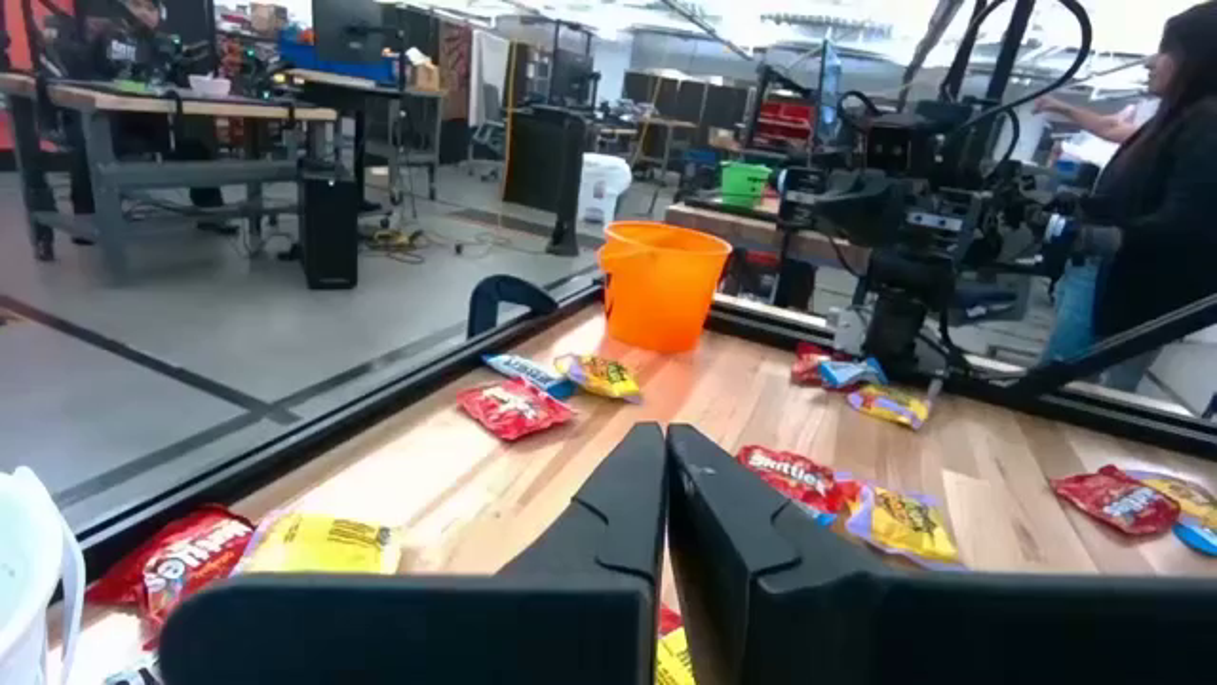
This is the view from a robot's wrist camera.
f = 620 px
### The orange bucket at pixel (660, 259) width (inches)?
Looks like 5.1 in.

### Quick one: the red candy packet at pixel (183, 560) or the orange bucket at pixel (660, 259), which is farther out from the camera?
That's the orange bucket.

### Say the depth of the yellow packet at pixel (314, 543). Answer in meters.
Around 0.312 m.

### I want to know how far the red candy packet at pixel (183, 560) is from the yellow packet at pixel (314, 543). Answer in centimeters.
It comes to 5.6 cm.

